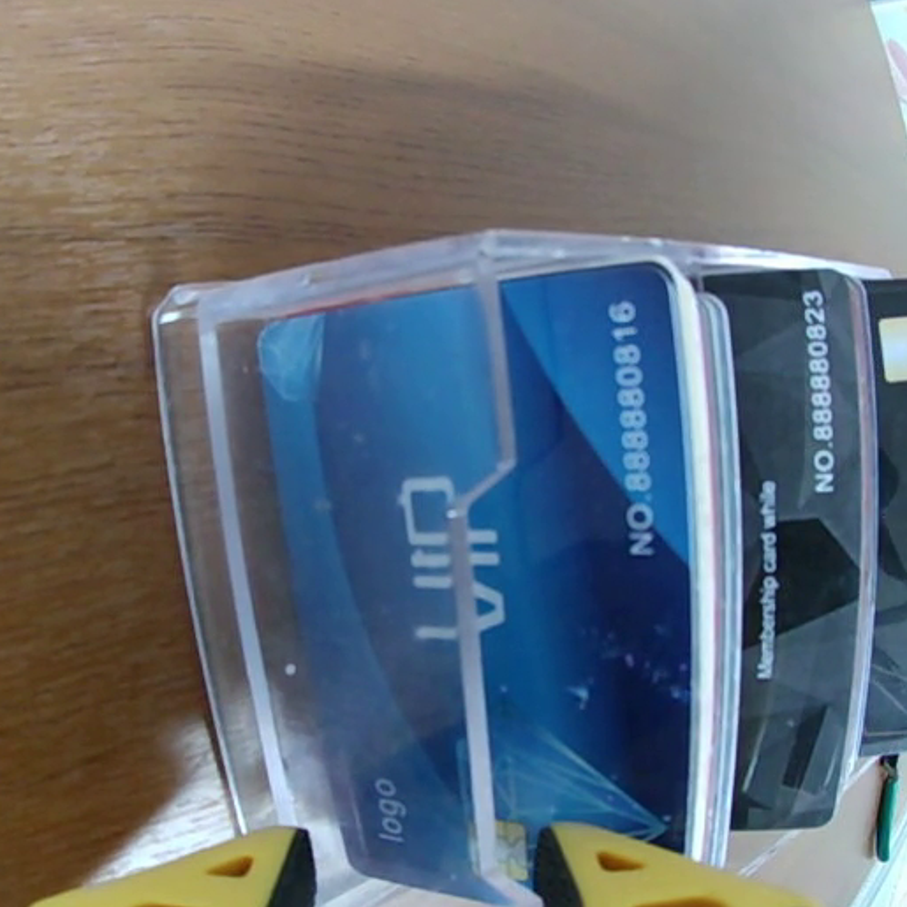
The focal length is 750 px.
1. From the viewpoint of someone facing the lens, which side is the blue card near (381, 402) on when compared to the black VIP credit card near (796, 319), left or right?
Right.
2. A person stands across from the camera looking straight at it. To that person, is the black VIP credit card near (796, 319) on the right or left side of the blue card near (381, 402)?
Left.
